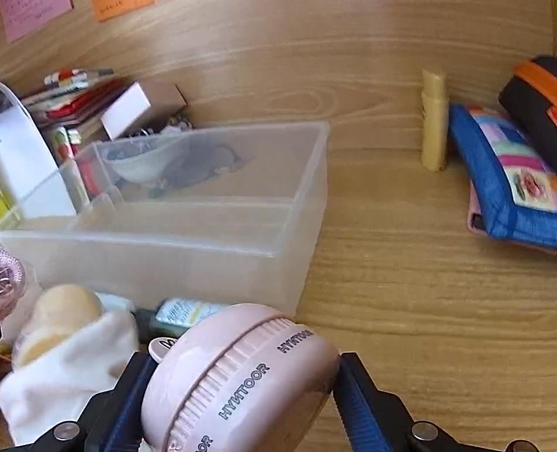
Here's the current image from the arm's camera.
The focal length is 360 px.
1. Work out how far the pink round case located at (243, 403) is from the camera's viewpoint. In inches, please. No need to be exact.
3
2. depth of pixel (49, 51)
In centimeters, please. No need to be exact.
40
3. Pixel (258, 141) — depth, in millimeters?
305
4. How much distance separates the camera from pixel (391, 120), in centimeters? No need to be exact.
38
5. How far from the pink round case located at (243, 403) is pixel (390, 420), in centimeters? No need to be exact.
4
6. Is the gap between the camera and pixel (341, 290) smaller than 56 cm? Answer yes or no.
Yes.
